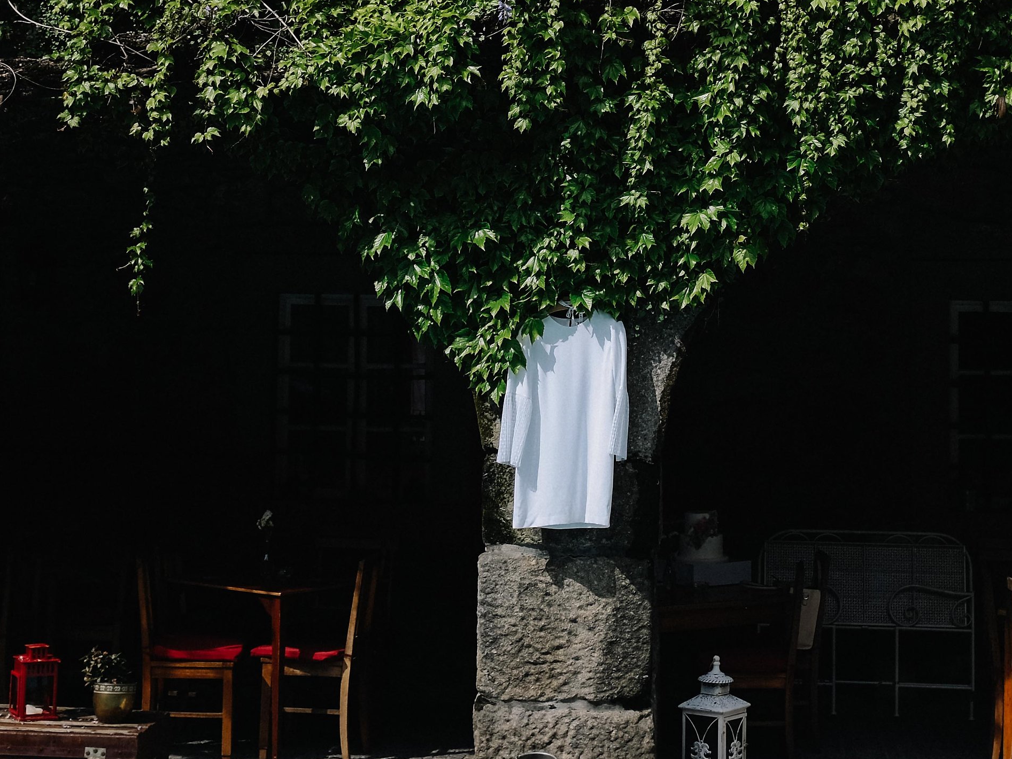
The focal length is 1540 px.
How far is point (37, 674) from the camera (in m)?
6.117
